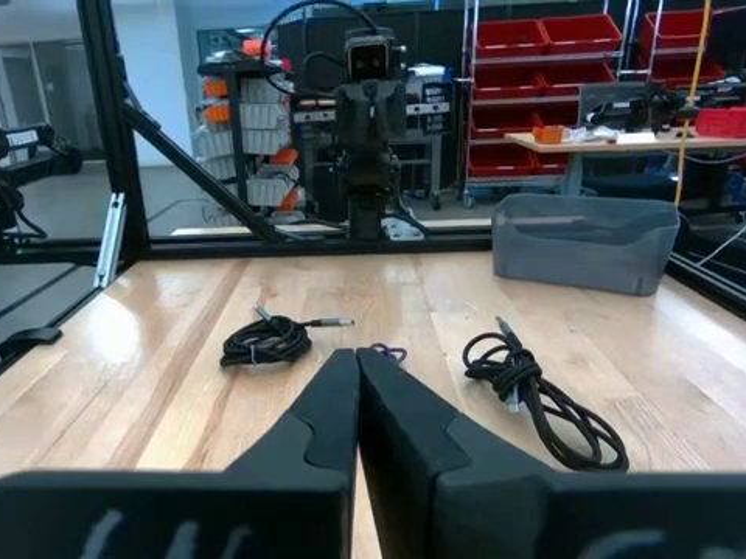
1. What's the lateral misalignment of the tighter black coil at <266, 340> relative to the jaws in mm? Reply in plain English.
It's 46 mm left.
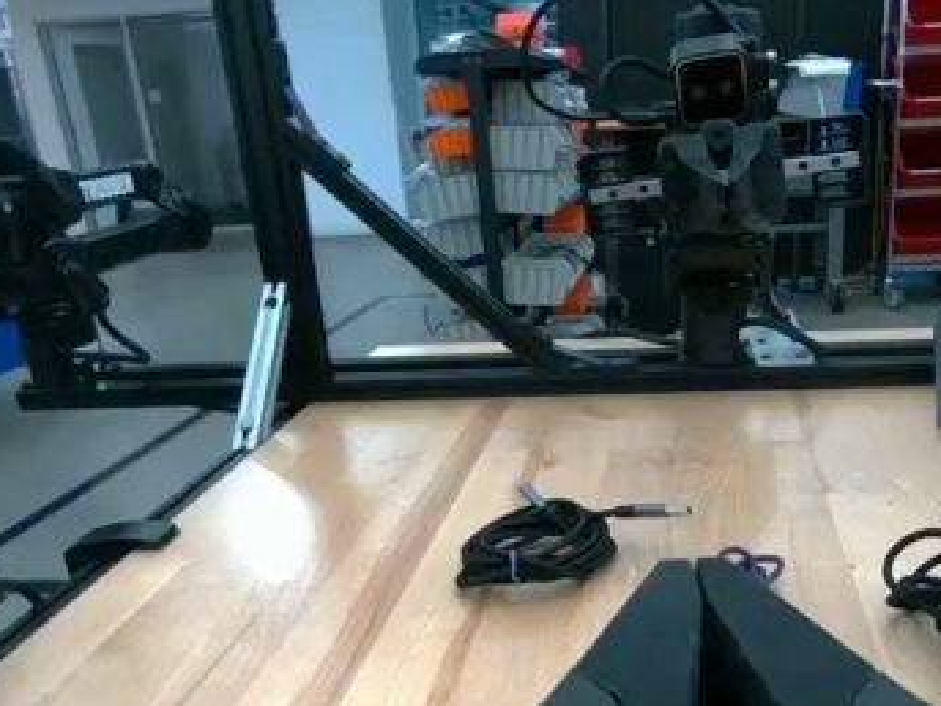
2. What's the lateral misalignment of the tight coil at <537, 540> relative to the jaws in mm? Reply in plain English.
It's 46 mm left.
